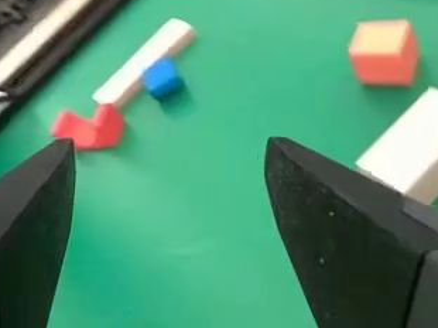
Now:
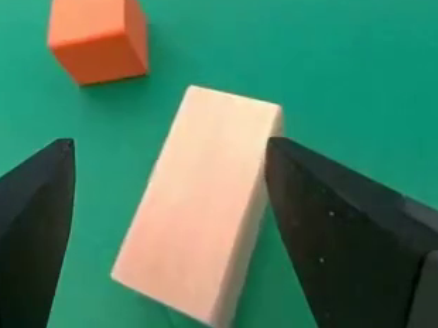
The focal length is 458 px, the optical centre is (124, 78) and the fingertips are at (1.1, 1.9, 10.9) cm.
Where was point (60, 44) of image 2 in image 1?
[355, 56]
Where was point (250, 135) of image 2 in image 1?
out of view
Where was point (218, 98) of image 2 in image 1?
out of view
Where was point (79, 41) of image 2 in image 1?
[369, 55]
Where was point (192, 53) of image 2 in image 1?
out of view
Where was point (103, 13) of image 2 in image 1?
[389, 42]
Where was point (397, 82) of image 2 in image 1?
out of view
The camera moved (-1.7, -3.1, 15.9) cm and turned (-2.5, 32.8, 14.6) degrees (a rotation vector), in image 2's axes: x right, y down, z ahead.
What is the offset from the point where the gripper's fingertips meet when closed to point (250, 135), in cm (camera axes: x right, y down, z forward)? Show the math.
Same point in image 1: out of view, so can't triangulate
Depth ≈ 12.4 cm
Right of the camera = (x − centre x) × depth / focal length = (250 − 124) × 12.4 / 458 = 3.4 cm
Down from the camera = (y − centre y) × depth / focal length = (135 − 78) × 12.4 / 458 = 1.5 cm
From the fingertips = (right, down, depth) − fingertips = (3.4, 1.5, 12.4) − (1.1, 1.9, 10.9) = (2.3, -0.4, 1.5) cm
Would the fingertips close on that exact spot? no
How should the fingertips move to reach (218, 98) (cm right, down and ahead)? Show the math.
Same point in image 1: out of view, so can't triangulate
Depth ≈ 13.3 cm
Right of the camera = (x − centre x) × depth / focal length = (218 − 124) × 13.3 / 458 = 2.7 cm
Down from the camera = (y − centre y) × depth / focal length = (98 − 78) × 13.3 / 458 = 0.6 cm
From the fingertips = (right, down, depth) − fingertips = (2.7, 0.6, 13.3) − (1.1, 1.9, 10.9) = (1.6, -1.3, 2.4) cm
Would the fingertips close on that exact spot? no
